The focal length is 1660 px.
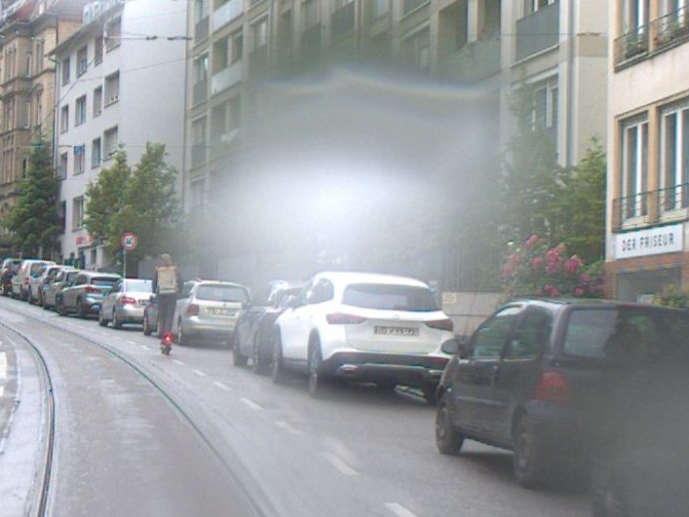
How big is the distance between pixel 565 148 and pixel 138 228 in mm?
27989

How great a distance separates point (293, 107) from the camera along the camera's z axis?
2504 inches

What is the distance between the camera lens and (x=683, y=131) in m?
27.7

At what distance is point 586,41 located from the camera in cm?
3818

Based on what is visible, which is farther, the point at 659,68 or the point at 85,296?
the point at 85,296

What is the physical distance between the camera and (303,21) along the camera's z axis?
63.2 m

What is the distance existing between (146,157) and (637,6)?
42.3 m

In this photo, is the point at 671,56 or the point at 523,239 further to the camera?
the point at 523,239

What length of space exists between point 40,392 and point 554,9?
2309 centimetres

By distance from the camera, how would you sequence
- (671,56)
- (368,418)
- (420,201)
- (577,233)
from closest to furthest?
(368,418) < (671,56) < (577,233) < (420,201)

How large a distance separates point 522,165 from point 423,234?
3.17 metres

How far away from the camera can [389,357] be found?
21281 mm

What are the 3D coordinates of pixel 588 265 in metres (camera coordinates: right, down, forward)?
(4.39, 0.12, 30.60)

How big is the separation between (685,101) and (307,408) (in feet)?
37.3

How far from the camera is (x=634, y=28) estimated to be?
1174 inches

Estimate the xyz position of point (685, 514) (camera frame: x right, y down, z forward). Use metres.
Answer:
(1.82, 1.31, 9.10)

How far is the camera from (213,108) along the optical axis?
76043 millimetres

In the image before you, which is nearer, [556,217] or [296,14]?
[556,217]

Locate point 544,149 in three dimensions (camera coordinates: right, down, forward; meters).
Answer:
(4.38, -2.29, 37.11)

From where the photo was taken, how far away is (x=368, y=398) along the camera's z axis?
69.6ft

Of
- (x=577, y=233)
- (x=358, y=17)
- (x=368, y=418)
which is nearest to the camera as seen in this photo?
(x=368, y=418)

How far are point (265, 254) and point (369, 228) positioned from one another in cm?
1461

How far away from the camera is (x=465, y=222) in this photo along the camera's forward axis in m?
37.1
